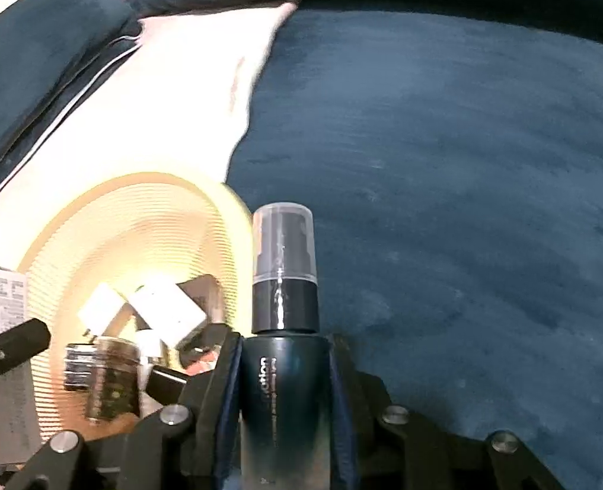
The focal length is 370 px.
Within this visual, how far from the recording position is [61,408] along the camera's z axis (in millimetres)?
284

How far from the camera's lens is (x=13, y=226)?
481 millimetres

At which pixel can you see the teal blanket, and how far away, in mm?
[523,190], 291 mm

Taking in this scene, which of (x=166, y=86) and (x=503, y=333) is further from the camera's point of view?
(x=166, y=86)

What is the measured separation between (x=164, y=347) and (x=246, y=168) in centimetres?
21.0

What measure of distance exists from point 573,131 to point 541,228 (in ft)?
0.493

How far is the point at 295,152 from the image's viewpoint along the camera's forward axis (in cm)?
38.9

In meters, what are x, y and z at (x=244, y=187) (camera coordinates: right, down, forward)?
(-0.060, -0.061, 0.380)

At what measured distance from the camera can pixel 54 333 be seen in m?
0.311

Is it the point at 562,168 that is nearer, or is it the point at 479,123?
the point at 562,168

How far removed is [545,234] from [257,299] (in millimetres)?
273

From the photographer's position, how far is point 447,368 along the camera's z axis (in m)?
0.238

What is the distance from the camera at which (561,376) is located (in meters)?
0.205

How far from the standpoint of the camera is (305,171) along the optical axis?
1.211 ft

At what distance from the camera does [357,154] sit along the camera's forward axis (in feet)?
1.191

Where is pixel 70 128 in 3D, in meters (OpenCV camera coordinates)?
(-0.461, -0.242, 0.604)

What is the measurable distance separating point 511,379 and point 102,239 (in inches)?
15.52

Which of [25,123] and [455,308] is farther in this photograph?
[25,123]
